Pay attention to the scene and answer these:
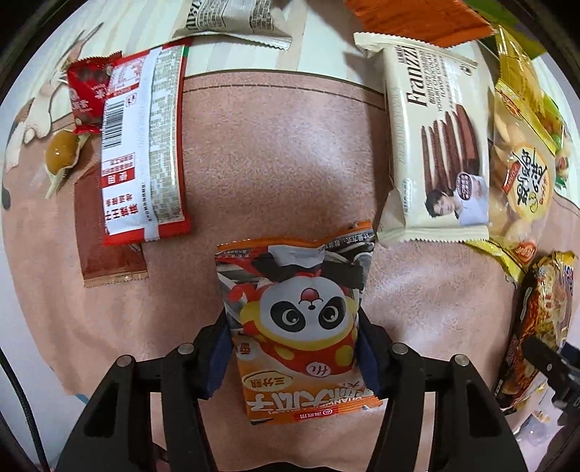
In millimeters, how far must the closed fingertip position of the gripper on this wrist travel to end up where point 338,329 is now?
46

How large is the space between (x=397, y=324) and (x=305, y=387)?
0.071 metres

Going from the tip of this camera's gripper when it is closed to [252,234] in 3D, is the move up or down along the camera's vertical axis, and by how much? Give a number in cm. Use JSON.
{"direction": "up", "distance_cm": 4.1}

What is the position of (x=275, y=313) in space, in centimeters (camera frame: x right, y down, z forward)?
(-0.6, 2.8, 8.8)

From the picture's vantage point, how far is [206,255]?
0.373 feet

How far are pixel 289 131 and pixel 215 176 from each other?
46mm

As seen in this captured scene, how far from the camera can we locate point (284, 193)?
11.1cm

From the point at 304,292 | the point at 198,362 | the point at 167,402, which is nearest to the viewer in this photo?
the point at 167,402

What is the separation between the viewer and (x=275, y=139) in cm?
10.7

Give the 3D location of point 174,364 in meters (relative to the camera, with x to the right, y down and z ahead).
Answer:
(-0.041, 0.042, 0.062)

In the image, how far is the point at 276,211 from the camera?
0.112m

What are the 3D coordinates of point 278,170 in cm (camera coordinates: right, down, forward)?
(-0.6, -3.8, 11.0)

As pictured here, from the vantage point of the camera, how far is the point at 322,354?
9.1 centimetres

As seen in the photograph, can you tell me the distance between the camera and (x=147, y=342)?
11.8 cm

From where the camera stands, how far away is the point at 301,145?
0.355ft

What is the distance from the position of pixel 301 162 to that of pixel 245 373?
0.108 metres

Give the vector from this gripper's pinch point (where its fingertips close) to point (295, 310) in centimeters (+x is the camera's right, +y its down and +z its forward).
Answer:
(0.2, -0.8, -4.3)

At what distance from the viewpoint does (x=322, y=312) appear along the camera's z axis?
0.290 ft

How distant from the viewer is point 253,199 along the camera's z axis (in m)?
0.111

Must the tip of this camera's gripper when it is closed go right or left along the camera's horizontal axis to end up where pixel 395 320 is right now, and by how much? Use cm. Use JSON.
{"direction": "right", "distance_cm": 6.7}

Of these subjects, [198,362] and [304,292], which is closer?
[198,362]

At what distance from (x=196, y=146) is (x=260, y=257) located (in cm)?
7.3

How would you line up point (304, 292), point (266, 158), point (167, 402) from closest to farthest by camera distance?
point (167, 402) < point (304, 292) < point (266, 158)

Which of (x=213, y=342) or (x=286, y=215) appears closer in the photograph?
(x=213, y=342)

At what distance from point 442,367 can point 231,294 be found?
9.2cm

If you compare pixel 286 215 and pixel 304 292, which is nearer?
pixel 304 292
